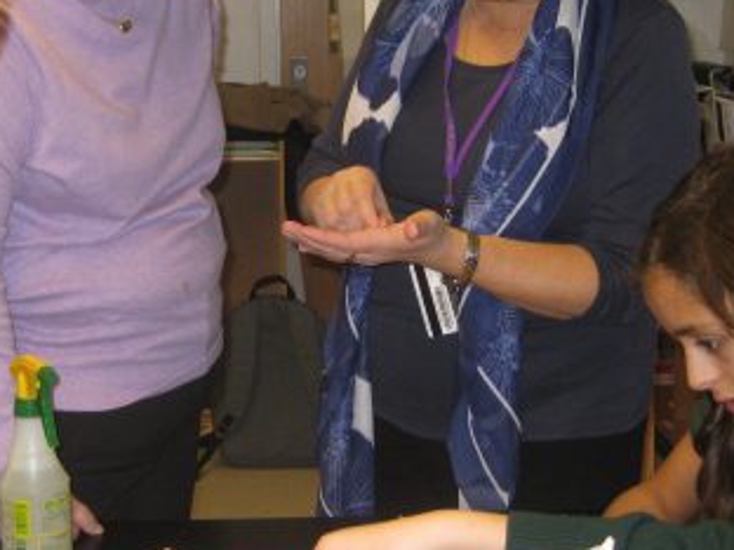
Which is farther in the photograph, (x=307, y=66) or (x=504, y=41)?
(x=307, y=66)

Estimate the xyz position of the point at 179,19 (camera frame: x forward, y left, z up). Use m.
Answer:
(1.62, 0.24, 0.33)

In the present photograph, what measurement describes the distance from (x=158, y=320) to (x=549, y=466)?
53 centimetres

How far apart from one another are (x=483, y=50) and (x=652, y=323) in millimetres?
427

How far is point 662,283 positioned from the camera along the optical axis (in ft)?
4.64

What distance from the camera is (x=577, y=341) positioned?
1642mm

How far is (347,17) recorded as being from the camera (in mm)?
4260

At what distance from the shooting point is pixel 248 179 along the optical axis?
160 inches

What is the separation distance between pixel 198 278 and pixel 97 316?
0.49 feet

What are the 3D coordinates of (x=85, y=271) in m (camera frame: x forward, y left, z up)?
(1.47, 0.33, 0.00)

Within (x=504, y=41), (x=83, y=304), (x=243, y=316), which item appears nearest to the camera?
(x=83, y=304)

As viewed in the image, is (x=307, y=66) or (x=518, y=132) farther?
(x=307, y=66)

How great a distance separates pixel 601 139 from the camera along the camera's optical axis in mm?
1636

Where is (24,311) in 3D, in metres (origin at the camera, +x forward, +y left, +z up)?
(1.46, 0.39, -0.04)

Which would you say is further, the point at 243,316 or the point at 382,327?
the point at 243,316

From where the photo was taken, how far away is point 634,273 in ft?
5.19

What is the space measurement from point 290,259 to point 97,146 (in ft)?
9.20

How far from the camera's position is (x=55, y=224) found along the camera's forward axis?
1.45 metres

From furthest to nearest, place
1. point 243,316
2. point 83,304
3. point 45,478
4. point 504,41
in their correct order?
point 243,316
point 504,41
point 83,304
point 45,478

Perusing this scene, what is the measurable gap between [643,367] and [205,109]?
2.14 feet

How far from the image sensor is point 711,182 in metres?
1.34

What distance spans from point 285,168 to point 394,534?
2.83 meters

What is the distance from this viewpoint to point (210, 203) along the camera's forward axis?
1636mm
